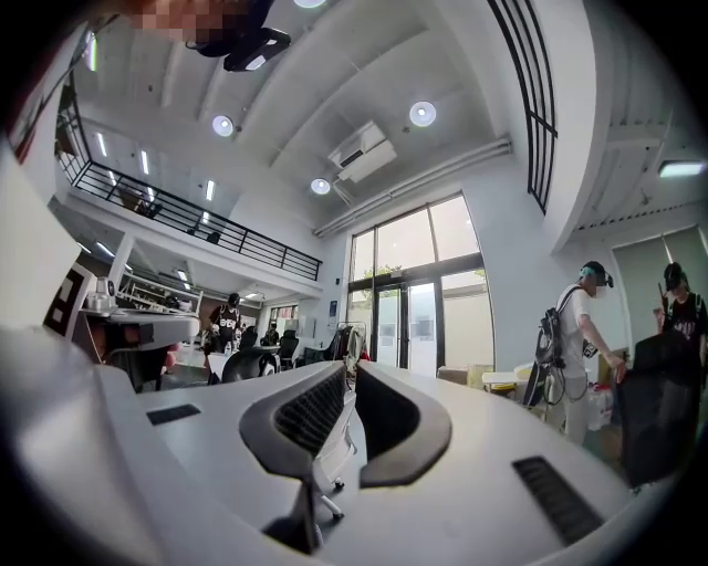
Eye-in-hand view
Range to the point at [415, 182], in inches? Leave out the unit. 146.7
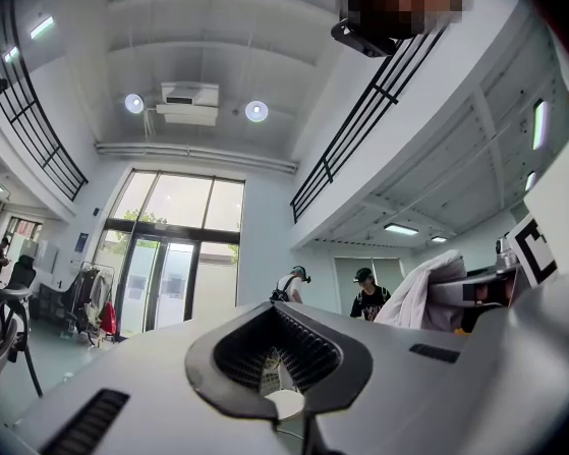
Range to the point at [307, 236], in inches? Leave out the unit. 124.5
